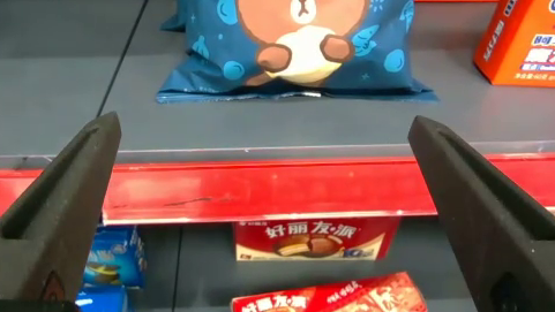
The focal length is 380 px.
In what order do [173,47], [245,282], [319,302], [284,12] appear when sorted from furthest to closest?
[245,282] > [319,302] > [173,47] > [284,12]

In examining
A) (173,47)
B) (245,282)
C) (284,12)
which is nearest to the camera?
(284,12)

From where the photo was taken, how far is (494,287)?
0.089 m

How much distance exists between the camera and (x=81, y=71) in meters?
0.312

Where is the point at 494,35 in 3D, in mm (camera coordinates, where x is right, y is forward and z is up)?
(173, 314, 98)

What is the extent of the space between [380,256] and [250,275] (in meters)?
0.222

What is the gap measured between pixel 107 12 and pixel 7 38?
0.355 ft

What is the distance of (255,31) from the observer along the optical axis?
0.246 metres

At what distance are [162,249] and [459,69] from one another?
52.5 cm

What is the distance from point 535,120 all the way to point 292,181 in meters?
0.181

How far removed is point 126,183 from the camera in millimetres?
240

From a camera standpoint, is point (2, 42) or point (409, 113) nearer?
point (409, 113)

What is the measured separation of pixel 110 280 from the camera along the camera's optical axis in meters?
0.571

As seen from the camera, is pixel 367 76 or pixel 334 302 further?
pixel 334 302

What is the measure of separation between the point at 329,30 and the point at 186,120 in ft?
0.381

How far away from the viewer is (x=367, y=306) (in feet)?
1.654

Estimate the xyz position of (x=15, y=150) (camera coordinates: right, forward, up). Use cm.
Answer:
(-17.6, 23.6, 0.4)

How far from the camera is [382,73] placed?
274 mm

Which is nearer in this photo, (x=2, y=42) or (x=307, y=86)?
(x=307, y=86)

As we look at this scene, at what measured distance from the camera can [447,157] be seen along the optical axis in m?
0.107

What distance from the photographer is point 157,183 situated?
9.56 inches

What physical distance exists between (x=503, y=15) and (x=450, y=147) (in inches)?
10.05

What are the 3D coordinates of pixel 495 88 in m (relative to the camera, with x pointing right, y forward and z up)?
(0.173, 0.317, 0.055)
